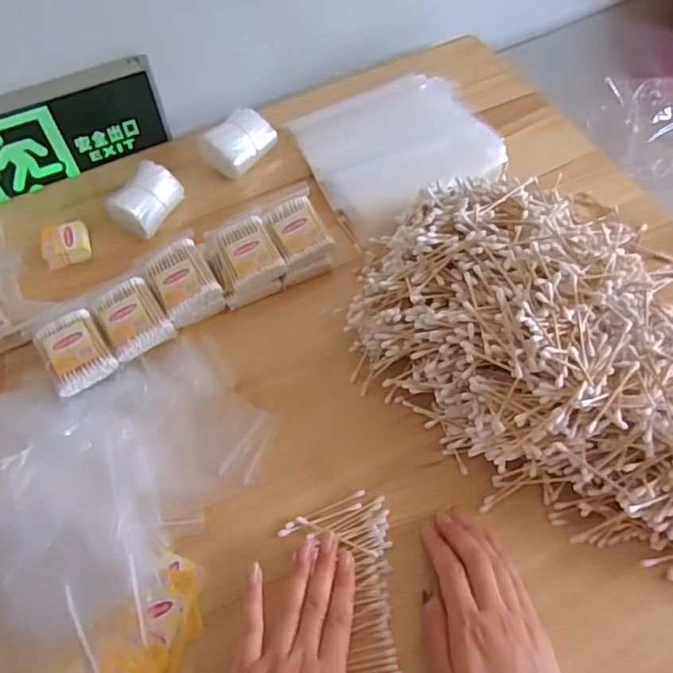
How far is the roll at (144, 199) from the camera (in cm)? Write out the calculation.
Edge pixels: (170, 172), (121, 227)
Actual size ~ 8.2 cm
Apparent size = sqrt((170 - 121)**2 + (227 - 172)**2) = 74 px
Focal length ~ 580 px
Depth = focal length * actual size / apparent size = 580 * 8.2 / 74 = 64.3 cm
